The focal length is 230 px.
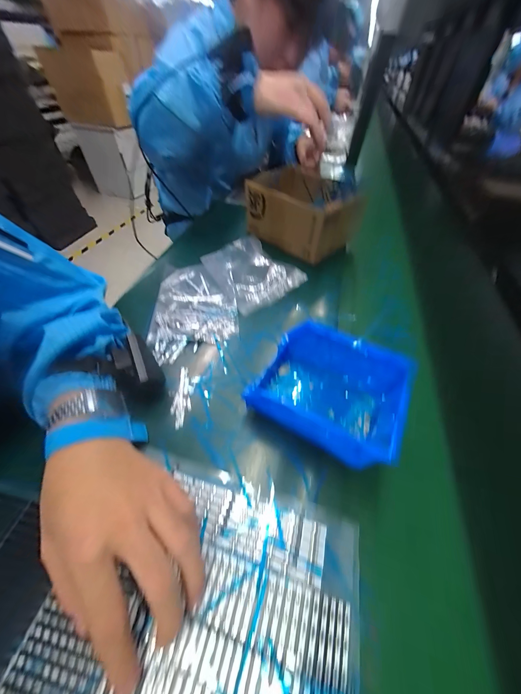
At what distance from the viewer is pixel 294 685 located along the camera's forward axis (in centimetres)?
14.7

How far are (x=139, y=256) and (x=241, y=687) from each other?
8.009 feet

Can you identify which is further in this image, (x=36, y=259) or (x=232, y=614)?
(x=36, y=259)

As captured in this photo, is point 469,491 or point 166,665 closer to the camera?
point 166,665

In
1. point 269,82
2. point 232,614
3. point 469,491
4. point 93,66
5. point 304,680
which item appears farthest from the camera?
point 93,66

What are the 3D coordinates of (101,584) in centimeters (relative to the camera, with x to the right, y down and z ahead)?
(-9.9, 14.9, 14.6)

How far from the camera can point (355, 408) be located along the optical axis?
0.26 m

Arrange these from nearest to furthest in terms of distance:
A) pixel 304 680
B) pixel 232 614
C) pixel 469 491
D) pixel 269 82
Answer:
pixel 304 680
pixel 232 614
pixel 269 82
pixel 469 491

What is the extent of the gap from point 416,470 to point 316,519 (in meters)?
0.40

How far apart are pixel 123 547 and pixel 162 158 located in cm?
61.2

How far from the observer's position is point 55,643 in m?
0.16

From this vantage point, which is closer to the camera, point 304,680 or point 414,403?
point 304,680

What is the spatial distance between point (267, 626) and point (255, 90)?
2.249ft

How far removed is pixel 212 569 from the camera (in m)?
0.19

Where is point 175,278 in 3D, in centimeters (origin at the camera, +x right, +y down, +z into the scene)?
(-15.7, -12.5, 42.8)

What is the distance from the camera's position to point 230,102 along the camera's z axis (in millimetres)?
405

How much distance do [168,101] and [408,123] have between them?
242.8cm

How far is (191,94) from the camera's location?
1.308 feet

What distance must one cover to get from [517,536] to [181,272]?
2.389ft

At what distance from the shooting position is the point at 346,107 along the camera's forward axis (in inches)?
73.44

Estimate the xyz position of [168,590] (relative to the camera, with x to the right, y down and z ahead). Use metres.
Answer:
(-0.060, 0.160, 0.153)

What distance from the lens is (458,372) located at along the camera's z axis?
1.463 ft

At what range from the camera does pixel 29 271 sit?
233 mm
